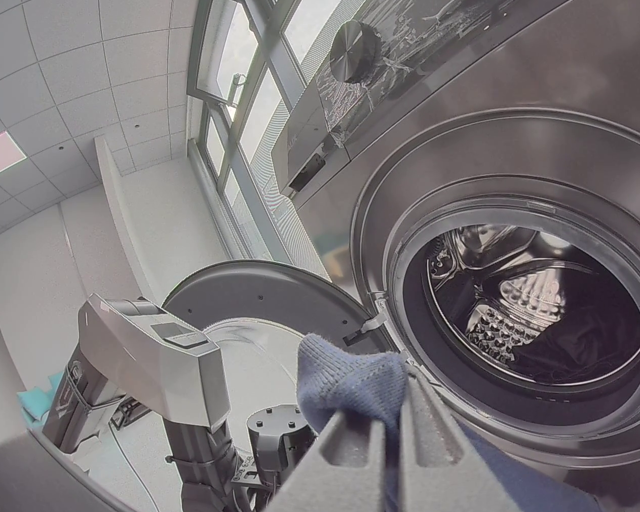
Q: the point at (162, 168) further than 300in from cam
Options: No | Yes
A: No
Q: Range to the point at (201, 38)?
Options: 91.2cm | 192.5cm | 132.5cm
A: 192.5cm
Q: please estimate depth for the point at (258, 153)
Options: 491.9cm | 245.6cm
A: 245.6cm
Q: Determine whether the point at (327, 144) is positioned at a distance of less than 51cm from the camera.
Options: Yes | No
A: Yes
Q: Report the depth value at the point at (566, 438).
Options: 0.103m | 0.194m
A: 0.194m
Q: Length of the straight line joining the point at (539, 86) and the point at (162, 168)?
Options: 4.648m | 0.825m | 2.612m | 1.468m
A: 4.648m
